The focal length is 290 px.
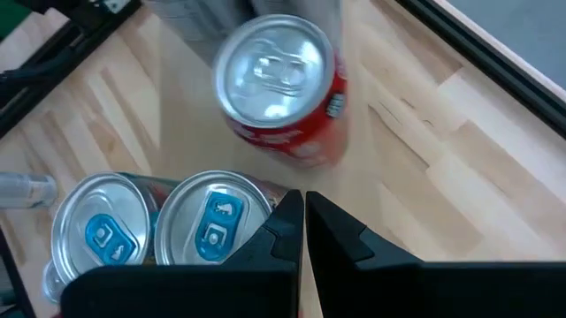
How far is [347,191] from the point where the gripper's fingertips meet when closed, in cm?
27.5

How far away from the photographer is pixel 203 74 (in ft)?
1.494

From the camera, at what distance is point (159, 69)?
0.478 m

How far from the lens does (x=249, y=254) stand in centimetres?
6.1

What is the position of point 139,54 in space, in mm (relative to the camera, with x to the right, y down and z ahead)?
(-246, -177, 494)

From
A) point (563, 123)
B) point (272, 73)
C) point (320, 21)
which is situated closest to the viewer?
point (272, 73)

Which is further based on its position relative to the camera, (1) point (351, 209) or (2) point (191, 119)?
(2) point (191, 119)

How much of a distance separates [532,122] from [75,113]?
2.245ft

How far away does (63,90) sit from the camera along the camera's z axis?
0.524 metres

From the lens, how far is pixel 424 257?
0.337m

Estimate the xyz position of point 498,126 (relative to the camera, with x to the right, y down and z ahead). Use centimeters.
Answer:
(26.1, -3.6, 34.2)

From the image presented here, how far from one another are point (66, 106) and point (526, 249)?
2.346 feet

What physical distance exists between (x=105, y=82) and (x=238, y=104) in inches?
19.04

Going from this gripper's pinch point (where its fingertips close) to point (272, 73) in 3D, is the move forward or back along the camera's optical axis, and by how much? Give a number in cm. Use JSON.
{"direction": "forward", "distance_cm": 1.8}

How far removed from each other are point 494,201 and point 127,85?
56.2 cm

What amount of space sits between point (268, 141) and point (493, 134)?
33.5 centimetres

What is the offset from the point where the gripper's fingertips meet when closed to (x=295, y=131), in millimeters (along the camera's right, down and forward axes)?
(-4, -30, 17)

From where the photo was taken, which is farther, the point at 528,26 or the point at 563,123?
the point at 528,26

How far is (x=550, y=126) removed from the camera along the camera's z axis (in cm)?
32.7

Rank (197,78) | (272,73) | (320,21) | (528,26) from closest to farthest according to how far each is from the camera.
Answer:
(272,73) → (320,21) → (528,26) → (197,78)

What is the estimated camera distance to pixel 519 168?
329 mm

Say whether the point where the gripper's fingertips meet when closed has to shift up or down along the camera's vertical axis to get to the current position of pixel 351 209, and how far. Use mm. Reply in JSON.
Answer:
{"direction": "down", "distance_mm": 50}

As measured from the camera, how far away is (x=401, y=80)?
0.380m

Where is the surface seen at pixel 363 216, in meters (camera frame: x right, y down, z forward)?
(0.104, 0.076, 0.363)

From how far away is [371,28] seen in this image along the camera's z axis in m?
0.403

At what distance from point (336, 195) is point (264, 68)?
0.901ft

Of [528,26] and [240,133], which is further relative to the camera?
[528,26]
